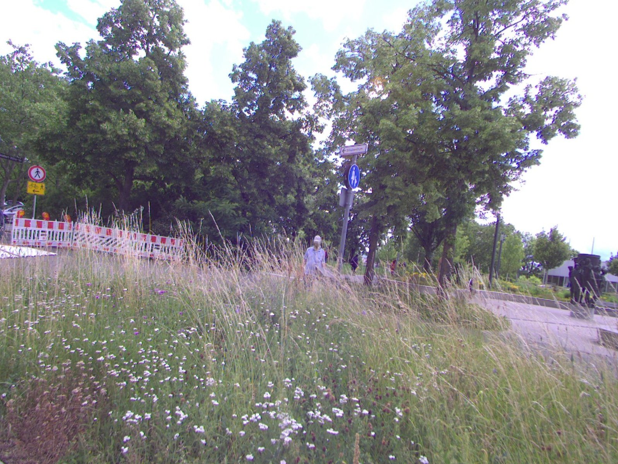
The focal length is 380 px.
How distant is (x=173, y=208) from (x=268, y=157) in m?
4.92

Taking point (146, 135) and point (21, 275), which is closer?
point (21, 275)

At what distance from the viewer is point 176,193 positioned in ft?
70.1

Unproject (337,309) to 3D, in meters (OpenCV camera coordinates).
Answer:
(0.42, 1.11, 5.68)

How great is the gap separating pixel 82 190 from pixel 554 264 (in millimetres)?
35100

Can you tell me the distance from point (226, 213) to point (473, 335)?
12.2 metres

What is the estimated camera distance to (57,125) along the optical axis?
1805cm

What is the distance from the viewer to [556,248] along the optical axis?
31.8 meters

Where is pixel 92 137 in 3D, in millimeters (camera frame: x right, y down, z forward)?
(-8803, -3711, 15244)

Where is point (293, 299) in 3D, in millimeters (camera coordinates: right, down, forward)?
(-218, 916, 5311)

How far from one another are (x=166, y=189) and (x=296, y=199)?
6.83 metres

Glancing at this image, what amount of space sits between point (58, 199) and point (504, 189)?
64.3 feet

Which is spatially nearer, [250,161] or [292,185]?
[292,185]

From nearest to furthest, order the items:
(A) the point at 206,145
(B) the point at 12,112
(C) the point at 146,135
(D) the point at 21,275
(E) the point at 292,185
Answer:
(D) the point at 21,275, (C) the point at 146,135, (A) the point at 206,145, (E) the point at 292,185, (B) the point at 12,112

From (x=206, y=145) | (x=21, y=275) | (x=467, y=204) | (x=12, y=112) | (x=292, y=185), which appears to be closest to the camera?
(x=21, y=275)

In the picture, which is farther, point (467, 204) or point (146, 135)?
point (146, 135)

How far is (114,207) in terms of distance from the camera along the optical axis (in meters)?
18.0

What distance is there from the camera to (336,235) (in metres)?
46.1

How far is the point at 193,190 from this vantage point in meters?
17.4

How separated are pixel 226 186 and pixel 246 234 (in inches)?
127

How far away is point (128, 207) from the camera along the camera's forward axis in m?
18.3

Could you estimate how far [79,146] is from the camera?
15.8m

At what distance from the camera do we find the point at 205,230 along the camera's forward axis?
52.7 feet
